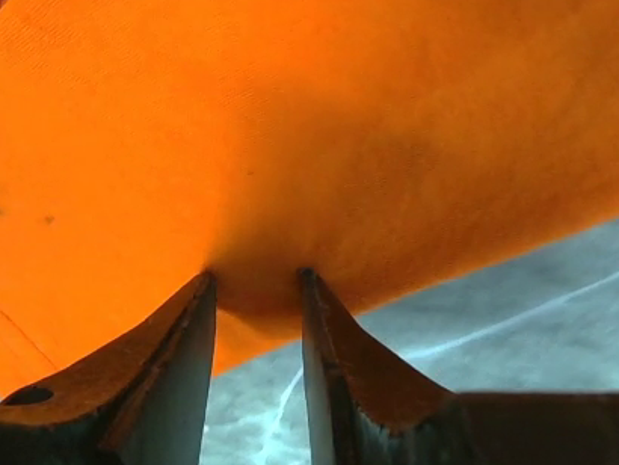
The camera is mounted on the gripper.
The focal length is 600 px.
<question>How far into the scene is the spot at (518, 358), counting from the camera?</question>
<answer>About 16.2 centimetres</answer>
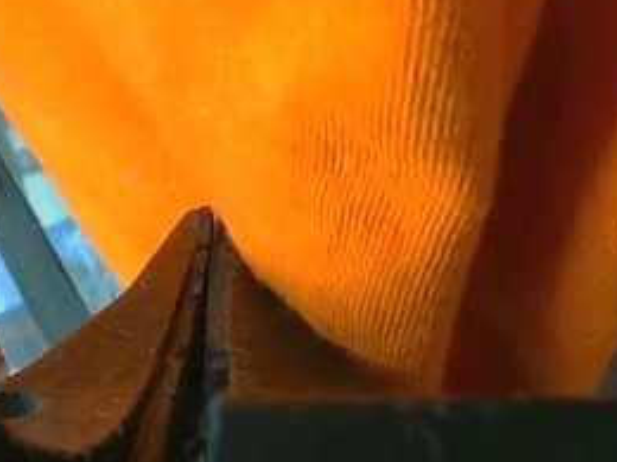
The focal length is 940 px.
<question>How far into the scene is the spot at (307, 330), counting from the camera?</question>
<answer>About 9.8 centimetres</answer>
